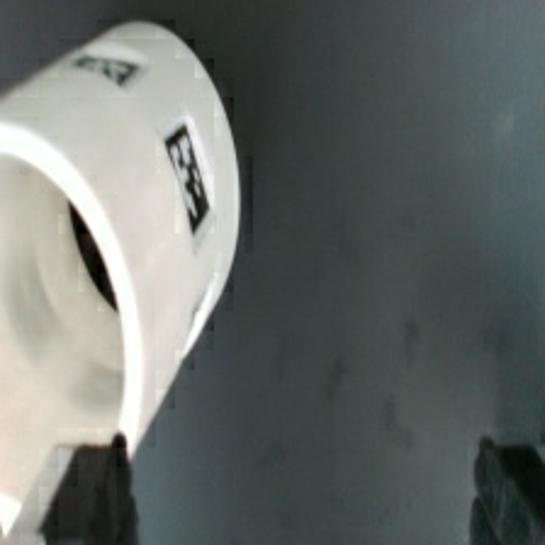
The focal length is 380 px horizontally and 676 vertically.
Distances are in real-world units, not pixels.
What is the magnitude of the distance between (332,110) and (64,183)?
12.4cm

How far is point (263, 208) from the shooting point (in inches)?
7.51

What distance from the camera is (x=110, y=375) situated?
160 millimetres

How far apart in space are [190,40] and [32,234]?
81 mm

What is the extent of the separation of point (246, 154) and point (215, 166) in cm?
3.2

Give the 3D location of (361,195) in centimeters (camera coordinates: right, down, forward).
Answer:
(4.2, -2.0, 18.9)

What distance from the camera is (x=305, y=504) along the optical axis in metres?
0.218

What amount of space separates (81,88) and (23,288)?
0.061 m

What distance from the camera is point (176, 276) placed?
0.117 meters

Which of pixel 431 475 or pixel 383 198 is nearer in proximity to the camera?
pixel 383 198

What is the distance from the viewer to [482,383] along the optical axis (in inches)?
8.06

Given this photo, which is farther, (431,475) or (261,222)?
(431,475)

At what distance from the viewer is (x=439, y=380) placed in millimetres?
205

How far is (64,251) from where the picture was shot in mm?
180

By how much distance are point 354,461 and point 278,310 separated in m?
0.065

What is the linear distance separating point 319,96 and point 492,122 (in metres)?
0.082

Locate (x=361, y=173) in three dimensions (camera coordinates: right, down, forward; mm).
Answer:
(41, -26, 188)

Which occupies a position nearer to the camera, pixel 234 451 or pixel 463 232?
pixel 463 232

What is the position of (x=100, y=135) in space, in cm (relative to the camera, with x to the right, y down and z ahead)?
(-4.7, -2.0, 10.3)

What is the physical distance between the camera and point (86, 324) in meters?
0.173

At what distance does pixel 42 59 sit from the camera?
0.590ft
